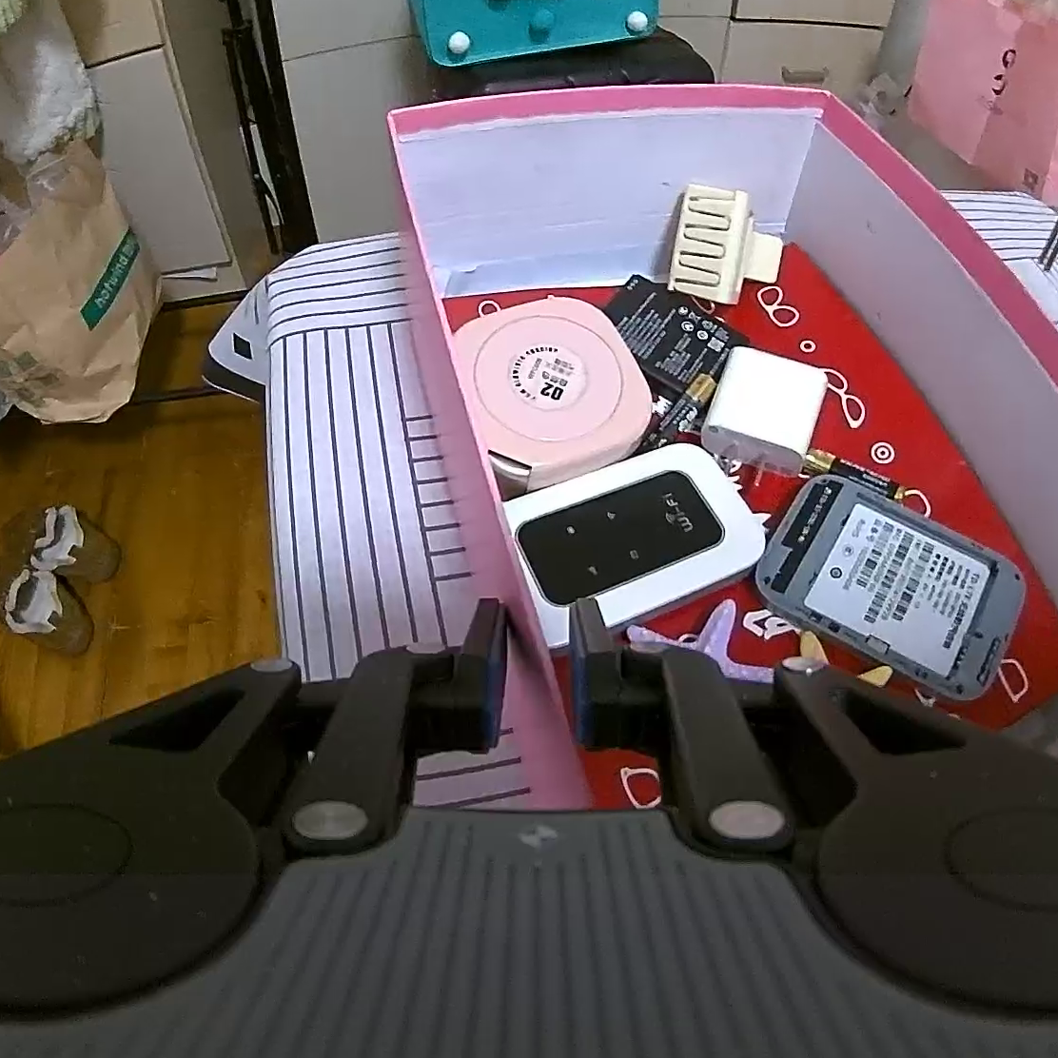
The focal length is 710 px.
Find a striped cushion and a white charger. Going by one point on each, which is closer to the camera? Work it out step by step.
Striped cushion: pixel (354, 396), depth ≈ 30.5 cm
White charger: pixel (763, 410), depth ≈ 27.0 cm
Comparison: 27.0 < 30.5
Answer: white charger
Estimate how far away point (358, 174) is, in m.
1.031
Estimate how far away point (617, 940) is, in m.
0.045
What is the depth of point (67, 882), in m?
0.044
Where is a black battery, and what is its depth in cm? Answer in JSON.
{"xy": [668, 329], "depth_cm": 31.2}
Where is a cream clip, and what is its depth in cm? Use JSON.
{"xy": [715, 244], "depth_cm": 30.4}
